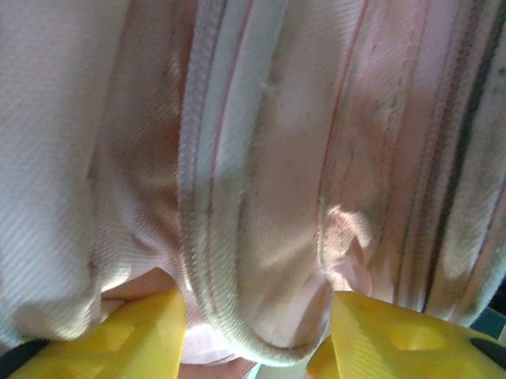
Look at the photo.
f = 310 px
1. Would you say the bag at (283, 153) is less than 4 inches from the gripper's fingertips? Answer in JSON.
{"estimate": true}
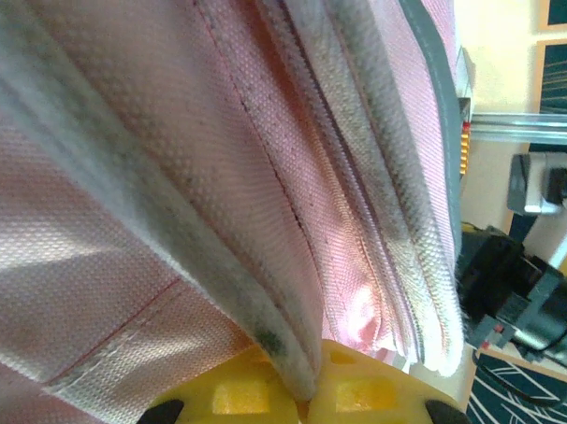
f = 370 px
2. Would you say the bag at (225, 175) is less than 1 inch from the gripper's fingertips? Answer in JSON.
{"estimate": false}
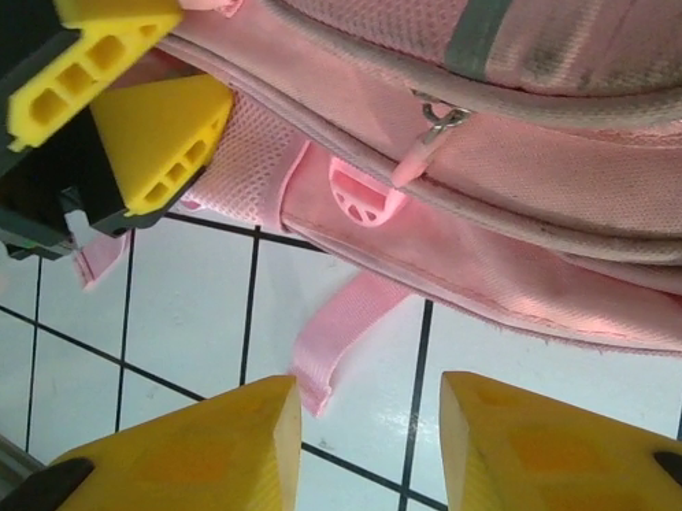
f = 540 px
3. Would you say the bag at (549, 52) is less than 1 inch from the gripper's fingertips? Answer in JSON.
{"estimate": false}
